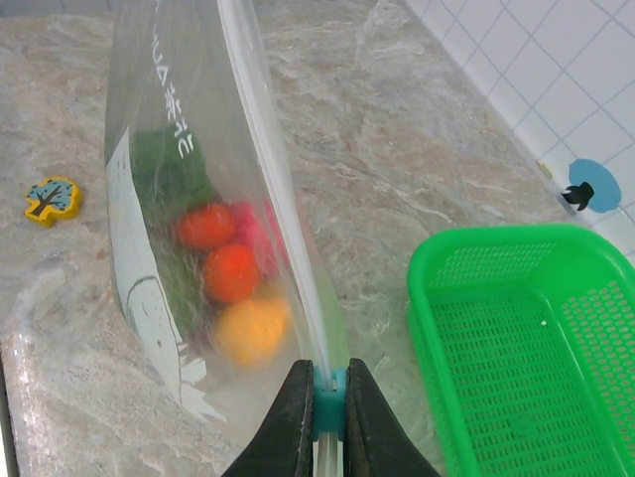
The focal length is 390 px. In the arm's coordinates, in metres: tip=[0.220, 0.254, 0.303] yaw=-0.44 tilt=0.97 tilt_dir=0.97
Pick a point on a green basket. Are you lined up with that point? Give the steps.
Green basket: pixel (521, 317)
Spot straight below the gripper: (329, 381)
Offset right in the image ≈ 0.303 m
Offset up in the image ≈ 0.123 m
Image right, in the arm's axes = (cos(yaw), sin(yaw)) = (cos(-0.44), sin(-0.44)) = (0.905, -0.426)
Image up, in the arm's axes = (-sin(yaw), cos(yaw)) = (0.426, 0.905)
Move = offset right · image right + offset up · image up = 0.303 · (0.905, -0.426) + 0.123 · (0.426, 0.905) = (0.327, -0.018) m
Target = tip + move = (0.220, 0.254) + (0.327, -0.018) = (0.547, 0.236) m
Distance to move = √(0.327² + (-0.018)²) = 0.327 m
Lined up (within 0.02 m)? 0.327 ≥ 0.02, so no
